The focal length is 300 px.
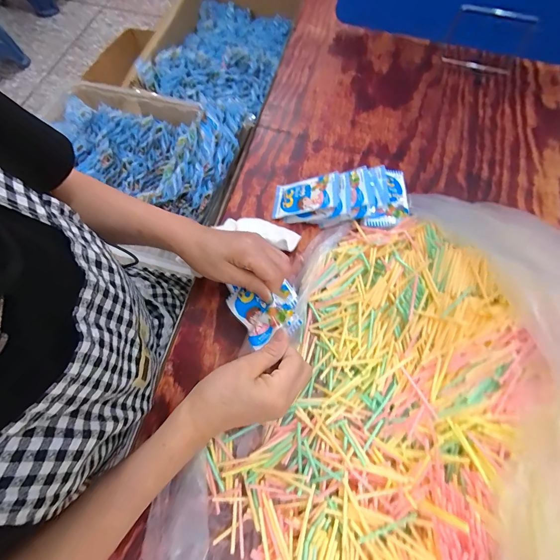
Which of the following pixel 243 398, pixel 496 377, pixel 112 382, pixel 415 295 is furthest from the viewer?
pixel 415 295

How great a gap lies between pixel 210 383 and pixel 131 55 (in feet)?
5.337

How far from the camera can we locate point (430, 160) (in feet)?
1.771

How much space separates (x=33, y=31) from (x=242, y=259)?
6.887 ft

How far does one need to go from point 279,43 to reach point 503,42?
58.1cm

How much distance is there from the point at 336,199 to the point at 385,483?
0.350 meters

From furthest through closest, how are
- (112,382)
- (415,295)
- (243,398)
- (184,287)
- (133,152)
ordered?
(133,152) → (184,287) → (415,295) → (243,398) → (112,382)

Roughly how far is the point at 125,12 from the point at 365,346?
7.000ft

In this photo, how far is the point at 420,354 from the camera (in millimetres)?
359

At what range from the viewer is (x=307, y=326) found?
409 mm

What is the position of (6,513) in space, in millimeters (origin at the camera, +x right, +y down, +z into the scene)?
(-155, 133, 173)

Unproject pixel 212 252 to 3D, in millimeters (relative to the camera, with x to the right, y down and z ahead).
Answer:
(-71, -29, 320)

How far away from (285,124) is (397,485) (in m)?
0.559

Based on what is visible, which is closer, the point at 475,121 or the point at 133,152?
the point at 475,121

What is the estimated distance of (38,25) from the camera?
5.061 feet

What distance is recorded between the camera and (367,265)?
422 mm

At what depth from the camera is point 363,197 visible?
1.455 ft

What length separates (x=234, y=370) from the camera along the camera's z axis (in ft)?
0.927

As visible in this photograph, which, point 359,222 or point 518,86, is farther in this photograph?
point 518,86

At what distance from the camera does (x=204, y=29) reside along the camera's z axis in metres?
0.903

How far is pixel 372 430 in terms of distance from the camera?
0.340m

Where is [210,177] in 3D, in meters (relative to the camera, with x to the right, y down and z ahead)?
(-0.130, -0.193, 0.572)
